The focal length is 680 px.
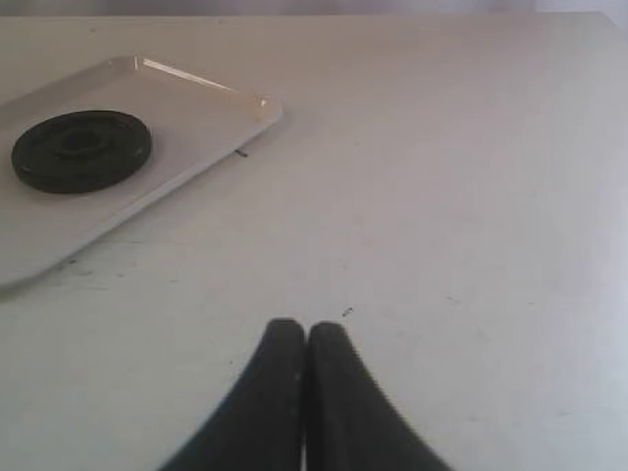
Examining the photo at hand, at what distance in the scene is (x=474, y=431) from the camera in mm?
308

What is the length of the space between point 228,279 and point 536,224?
0.624 feet

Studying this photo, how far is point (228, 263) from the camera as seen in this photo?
0.400 metres

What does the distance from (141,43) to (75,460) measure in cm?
46.3

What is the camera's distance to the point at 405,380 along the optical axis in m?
0.330

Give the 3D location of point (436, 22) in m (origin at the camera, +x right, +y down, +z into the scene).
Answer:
(0.125, -0.217, 0.683)

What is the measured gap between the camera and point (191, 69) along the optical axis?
1.999ft

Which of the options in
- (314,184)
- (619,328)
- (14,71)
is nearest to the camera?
(619,328)

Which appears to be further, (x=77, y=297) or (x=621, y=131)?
(x=621, y=131)

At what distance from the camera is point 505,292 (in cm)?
37.5

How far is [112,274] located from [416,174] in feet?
0.688

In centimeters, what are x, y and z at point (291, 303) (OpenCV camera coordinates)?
(-1.2, 3.6, 37.3)

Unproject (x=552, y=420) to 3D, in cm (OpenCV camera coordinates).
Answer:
(10.5, 8.1, 31.1)

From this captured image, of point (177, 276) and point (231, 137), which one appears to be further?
point (231, 137)

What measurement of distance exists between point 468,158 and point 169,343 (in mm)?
250

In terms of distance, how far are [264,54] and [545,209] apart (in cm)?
32.0

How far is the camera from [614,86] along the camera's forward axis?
1.820 feet

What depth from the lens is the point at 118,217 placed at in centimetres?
42.9

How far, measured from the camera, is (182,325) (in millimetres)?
362

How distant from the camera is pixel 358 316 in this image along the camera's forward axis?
0.363m

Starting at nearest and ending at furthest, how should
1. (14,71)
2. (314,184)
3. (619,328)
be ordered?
(619,328) < (314,184) < (14,71)

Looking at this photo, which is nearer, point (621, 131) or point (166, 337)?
point (166, 337)

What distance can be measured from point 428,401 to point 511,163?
0.705 feet
